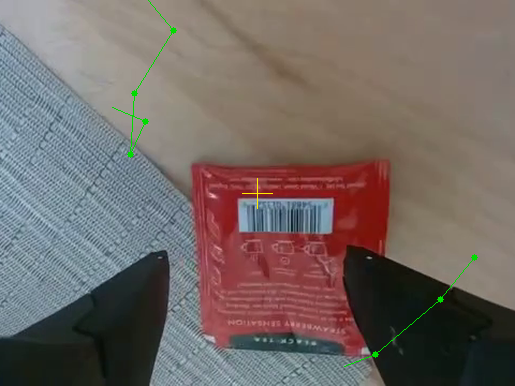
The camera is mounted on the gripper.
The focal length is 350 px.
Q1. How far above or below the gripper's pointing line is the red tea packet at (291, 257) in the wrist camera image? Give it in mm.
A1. 4 mm down

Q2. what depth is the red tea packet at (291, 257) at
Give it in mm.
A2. 116 mm

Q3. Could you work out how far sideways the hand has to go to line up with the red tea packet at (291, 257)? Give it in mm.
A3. 14 mm right

